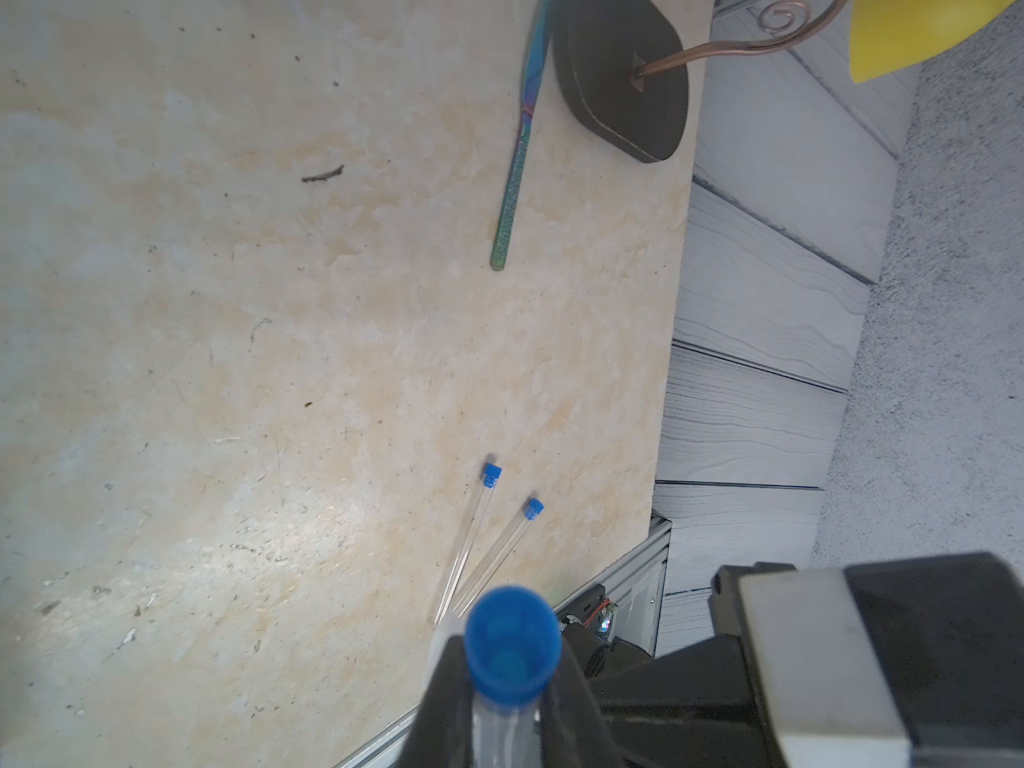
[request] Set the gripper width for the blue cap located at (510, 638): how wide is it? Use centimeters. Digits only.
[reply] 1.7
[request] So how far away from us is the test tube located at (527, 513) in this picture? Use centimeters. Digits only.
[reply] 47.9
